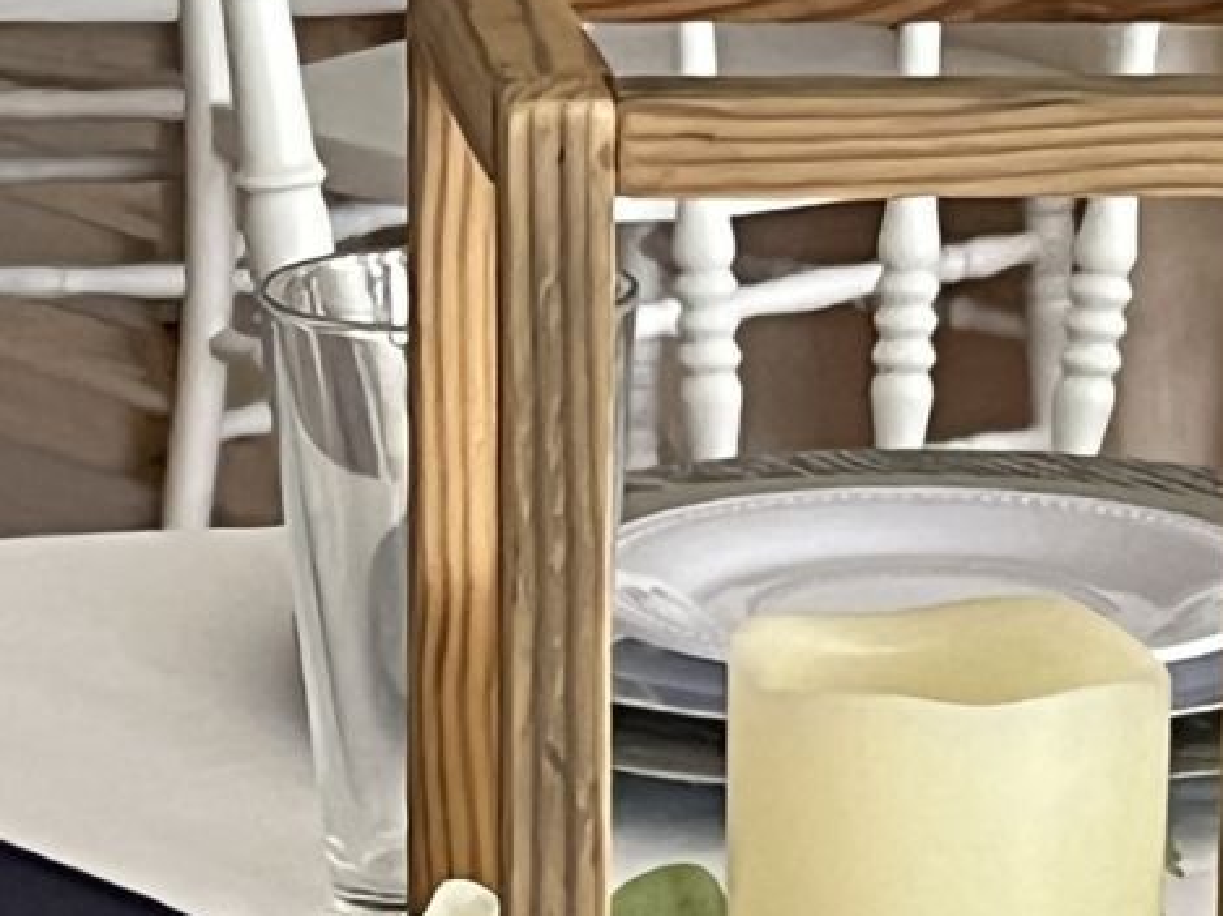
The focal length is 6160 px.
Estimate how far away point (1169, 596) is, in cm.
153.2
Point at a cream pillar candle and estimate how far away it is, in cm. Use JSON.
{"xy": [934, 870], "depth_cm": 100.4}
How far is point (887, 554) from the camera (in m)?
1.56
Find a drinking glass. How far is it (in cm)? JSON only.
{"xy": [363, 541], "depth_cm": 134.2}
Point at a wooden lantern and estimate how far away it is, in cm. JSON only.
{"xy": [541, 755], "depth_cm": 95.5}
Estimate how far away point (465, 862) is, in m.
1.08
